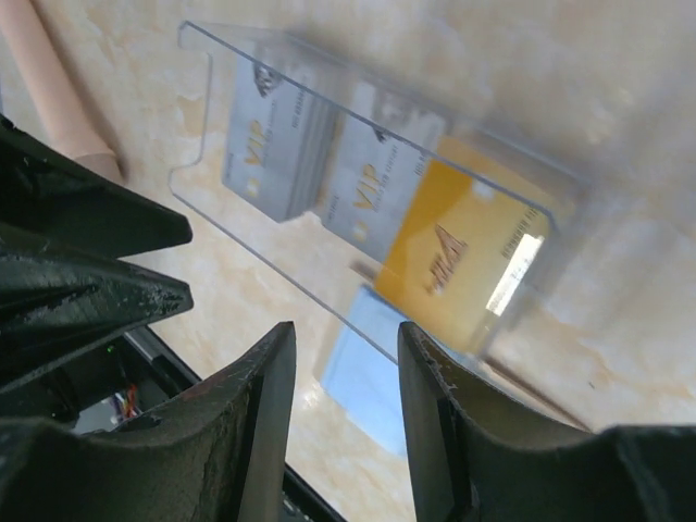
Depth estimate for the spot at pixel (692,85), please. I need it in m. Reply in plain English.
From the lens, the spot at pixel (692,85) is about 0.165 meters away.
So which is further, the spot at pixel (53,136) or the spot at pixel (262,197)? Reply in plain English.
Of the spot at pixel (53,136) and the spot at pixel (262,197), the camera is farther from the spot at pixel (53,136).
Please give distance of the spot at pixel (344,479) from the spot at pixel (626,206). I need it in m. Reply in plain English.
The distance of the spot at pixel (344,479) from the spot at pixel (626,206) is about 0.288 meters.
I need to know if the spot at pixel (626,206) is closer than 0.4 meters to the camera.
yes
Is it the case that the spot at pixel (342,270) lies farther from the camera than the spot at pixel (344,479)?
no
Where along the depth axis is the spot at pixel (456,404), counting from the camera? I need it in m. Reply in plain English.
The distance from the camera to the spot at pixel (456,404) is 0.082 meters.
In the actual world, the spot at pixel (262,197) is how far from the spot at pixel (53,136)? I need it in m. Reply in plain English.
The real-world distance between the spot at pixel (262,197) and the spot at pixel (53,136) is approximately 0.237 meters.
